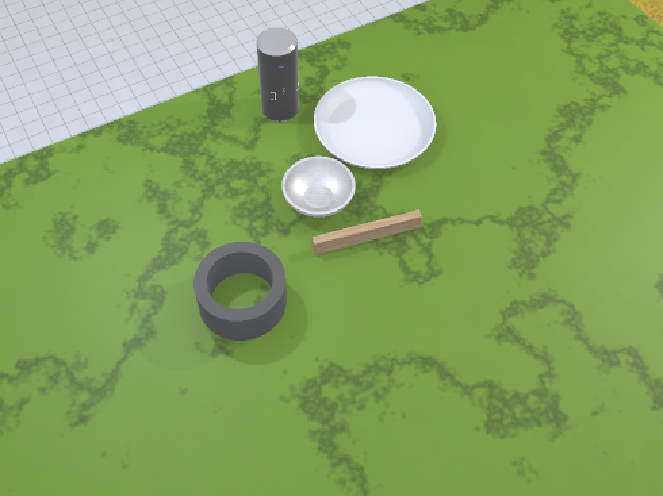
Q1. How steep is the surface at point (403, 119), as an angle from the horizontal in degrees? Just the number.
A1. 0

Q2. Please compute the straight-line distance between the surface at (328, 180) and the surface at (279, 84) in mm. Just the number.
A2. 143

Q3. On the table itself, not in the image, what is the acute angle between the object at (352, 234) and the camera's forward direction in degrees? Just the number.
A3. 71

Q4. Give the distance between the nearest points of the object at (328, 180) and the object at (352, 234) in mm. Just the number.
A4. 26

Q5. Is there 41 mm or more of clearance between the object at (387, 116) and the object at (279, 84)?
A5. No.

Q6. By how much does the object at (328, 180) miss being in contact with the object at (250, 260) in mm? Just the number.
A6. 79

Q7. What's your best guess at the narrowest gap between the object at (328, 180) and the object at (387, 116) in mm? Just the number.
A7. 13

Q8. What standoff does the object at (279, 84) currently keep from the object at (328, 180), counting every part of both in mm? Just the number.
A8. 92

